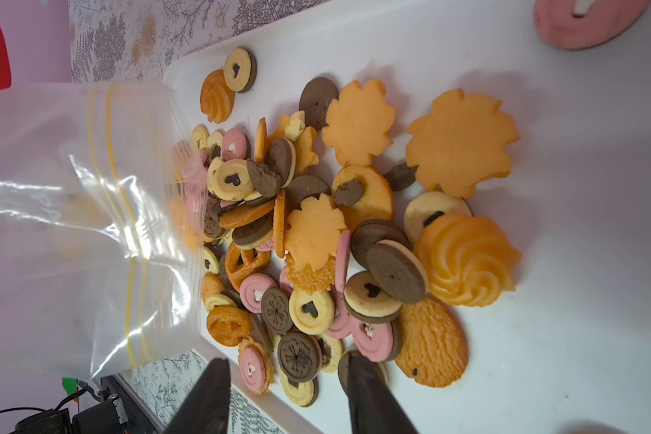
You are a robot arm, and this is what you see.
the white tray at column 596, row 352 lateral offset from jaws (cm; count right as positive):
12
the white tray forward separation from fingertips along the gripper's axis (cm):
2
